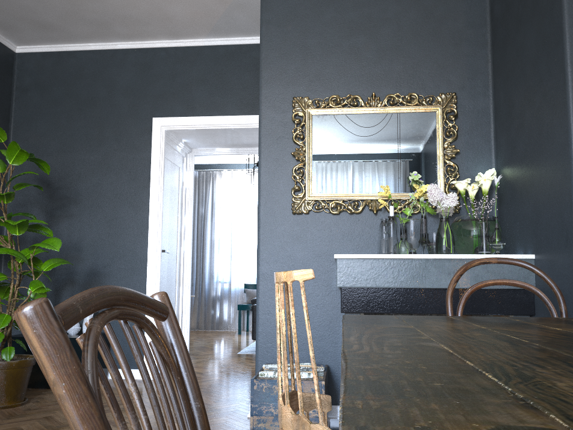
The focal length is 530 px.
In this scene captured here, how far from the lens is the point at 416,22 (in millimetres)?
3497

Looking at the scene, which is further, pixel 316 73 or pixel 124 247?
pixel 124 247

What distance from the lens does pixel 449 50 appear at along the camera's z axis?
345 cm

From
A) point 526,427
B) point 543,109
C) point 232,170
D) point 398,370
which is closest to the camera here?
point 526,427

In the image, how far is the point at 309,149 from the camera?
3.43 metres

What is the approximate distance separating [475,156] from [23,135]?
156 inches

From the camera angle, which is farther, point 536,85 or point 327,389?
point 327,389

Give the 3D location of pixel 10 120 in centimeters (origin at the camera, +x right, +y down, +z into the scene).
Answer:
(-255, -87, 495)

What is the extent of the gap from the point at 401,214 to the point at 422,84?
86 centimetres

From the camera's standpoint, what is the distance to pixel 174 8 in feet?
14.1

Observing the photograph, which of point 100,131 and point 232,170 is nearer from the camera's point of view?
point 100,131

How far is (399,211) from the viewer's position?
129 inches

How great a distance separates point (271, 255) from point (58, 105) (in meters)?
2.82

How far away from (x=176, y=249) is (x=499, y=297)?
348 cm

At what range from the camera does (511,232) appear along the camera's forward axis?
3.01 m

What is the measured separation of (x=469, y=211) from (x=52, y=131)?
12.2 feet

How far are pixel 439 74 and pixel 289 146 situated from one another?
3.50ft

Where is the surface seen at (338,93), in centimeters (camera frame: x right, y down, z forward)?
(34, -79, 349)

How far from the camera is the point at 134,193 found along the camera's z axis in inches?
187

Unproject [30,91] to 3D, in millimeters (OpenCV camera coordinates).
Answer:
(-2378, -1148, 4985)

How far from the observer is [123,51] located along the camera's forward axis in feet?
16.2

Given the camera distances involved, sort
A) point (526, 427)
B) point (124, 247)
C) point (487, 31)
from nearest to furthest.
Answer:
1. point (526, 427)
2. point (487, 31)
3. point (124, 247)

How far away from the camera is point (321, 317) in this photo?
10.9 ft
